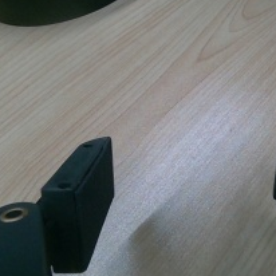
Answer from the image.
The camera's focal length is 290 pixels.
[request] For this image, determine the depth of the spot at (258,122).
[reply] 0.13 meters.
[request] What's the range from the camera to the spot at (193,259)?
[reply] 0.10 meters.
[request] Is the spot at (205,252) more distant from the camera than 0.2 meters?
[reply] No.
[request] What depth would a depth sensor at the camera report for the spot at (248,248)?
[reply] 0.10 meters.
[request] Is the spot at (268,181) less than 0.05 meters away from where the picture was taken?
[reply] No.
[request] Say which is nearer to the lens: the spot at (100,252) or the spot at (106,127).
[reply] The spot at (100,252).
